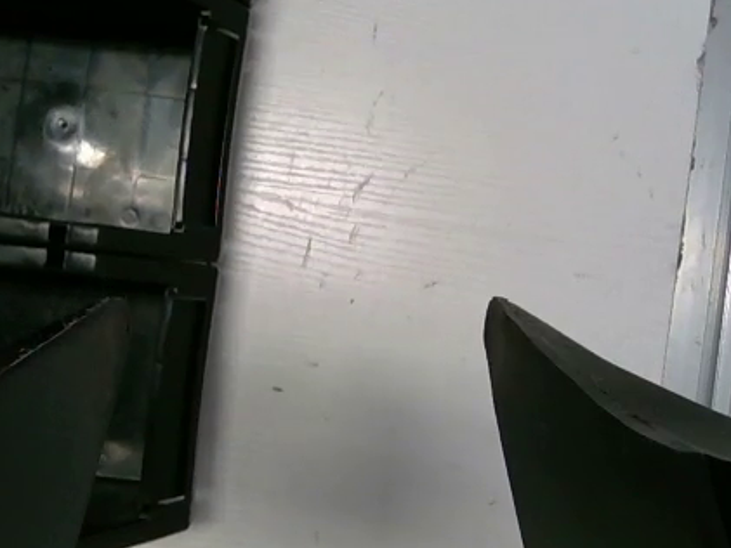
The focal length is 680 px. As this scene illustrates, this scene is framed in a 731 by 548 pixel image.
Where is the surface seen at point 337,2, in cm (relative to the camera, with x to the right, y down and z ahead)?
(-1.4, -14.0, 34.3)

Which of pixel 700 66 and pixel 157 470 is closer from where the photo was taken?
pixel 157 470

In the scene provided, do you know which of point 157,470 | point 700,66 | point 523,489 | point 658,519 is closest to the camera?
point 658,519

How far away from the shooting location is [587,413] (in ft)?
0.31

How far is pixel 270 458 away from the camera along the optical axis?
0.34 metres

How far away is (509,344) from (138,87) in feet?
0.88

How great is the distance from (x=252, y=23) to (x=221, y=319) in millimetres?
152

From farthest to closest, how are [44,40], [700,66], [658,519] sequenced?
1. [700,66]
2. [44,40]
3. [658,519]

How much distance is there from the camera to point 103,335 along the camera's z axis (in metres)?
0.13

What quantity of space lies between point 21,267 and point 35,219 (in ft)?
0.06

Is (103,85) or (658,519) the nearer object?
(658,519)

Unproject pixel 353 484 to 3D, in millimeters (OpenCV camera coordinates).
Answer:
(-6, 104, 341)

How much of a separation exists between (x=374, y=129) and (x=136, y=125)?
0.12 m

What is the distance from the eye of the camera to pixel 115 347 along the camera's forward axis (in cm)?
14.1

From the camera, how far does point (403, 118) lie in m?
0.34

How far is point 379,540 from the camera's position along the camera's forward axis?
342 mm

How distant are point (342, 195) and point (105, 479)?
0.599ft

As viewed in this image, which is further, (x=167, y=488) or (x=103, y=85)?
(x=103, y=85)

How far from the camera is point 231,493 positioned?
336 millimetres

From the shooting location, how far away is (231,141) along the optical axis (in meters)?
0.34

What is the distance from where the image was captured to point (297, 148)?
0.34 meters

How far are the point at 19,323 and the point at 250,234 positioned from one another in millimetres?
122

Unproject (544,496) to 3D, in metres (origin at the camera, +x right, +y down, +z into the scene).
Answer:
(0.029, 0.036, 0.114)
